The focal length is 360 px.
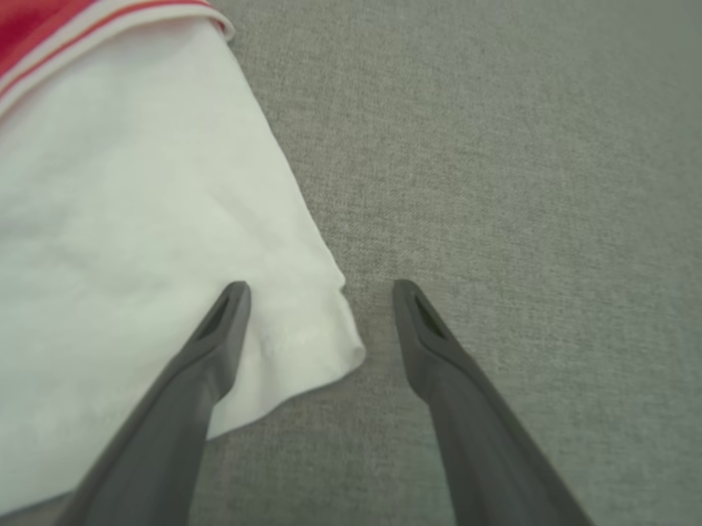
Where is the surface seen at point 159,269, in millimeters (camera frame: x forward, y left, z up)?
(87, 49, -2)

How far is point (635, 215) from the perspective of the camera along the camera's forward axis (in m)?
0.153

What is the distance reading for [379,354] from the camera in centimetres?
9.9

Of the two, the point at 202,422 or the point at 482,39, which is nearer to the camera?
the point at 202,422

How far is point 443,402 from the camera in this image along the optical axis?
75 mm

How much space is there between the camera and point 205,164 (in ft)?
0.324

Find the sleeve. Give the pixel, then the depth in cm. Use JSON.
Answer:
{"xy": [58, 256], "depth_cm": 7.7}

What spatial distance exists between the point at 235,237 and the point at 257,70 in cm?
6.6

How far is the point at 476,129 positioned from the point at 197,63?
0.102 m

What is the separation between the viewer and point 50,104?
3.14 inches

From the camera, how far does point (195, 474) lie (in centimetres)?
6.5

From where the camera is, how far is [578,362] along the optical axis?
0.385 ft

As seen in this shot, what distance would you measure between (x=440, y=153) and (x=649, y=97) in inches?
5.74

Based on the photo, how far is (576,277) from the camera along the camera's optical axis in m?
0.130

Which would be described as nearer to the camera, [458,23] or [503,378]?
[503,378]

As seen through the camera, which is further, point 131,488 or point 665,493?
point 665,493

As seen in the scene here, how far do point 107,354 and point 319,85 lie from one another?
10.9 cm

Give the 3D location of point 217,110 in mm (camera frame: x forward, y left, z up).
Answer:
(105, 40, 46)
